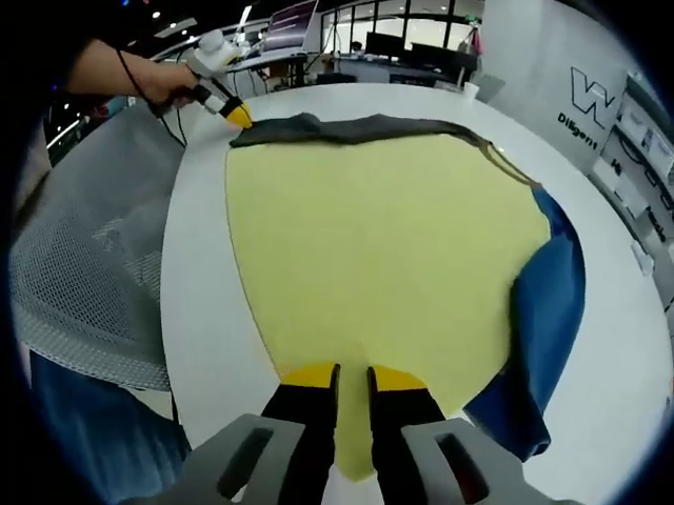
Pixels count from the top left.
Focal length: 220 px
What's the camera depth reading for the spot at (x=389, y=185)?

22.0 cm.

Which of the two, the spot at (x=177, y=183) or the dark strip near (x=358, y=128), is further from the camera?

The dark strip near (x=358, y=128).

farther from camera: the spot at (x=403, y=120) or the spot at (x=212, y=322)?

The spot at (x=403, y=120).

